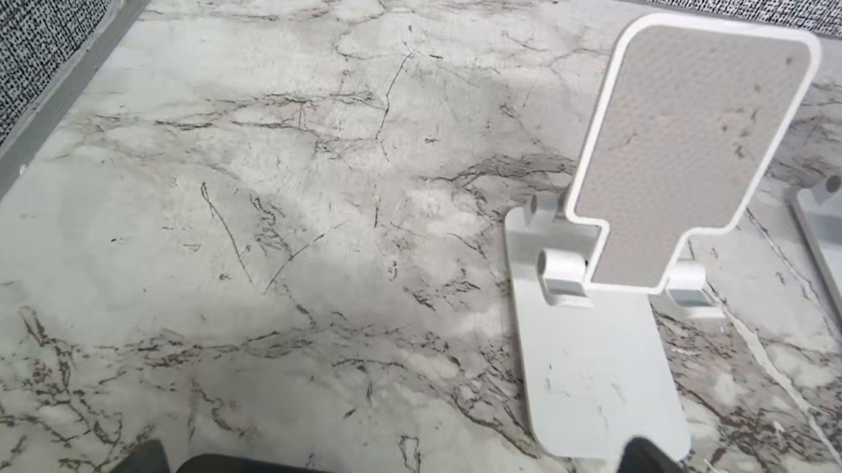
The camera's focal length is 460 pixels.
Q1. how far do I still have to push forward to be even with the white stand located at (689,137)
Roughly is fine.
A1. 8 centimeters

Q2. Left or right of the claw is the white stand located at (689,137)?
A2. right

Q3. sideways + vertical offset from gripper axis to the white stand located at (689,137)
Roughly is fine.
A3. right 10 centimeters / up 4 centimeters

